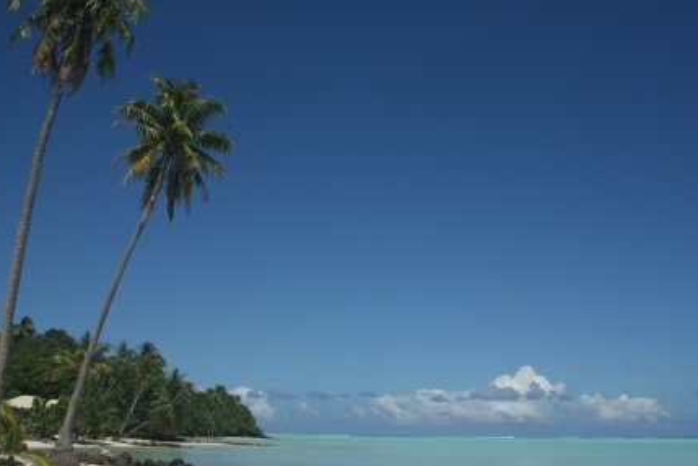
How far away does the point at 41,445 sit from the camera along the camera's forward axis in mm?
56978

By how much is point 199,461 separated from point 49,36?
44.5 metres

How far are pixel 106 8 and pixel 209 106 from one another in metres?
9.50

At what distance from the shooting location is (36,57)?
2205 cm

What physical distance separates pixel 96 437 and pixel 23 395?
921 centimetres

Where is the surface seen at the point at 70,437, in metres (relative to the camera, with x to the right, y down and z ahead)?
(-11.65, 8.57, 30.20)

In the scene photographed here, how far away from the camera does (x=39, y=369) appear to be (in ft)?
247

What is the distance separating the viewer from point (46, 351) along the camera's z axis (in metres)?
81.6

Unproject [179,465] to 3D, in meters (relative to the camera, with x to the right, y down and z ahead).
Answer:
(-9.88, 13.60, 41.84)

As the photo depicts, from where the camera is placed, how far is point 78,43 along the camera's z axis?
2238 centimetres

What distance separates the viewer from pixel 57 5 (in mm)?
22221

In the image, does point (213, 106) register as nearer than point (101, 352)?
Yes

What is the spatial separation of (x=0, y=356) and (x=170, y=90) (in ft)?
48.3

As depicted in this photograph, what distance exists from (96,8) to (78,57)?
163cm

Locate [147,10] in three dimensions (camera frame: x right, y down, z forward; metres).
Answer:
(-6.50, -7.20, 22.88)

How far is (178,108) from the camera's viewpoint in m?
31.2

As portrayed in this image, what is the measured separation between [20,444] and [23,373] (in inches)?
1876

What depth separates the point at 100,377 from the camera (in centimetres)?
8016

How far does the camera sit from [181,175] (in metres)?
31.5
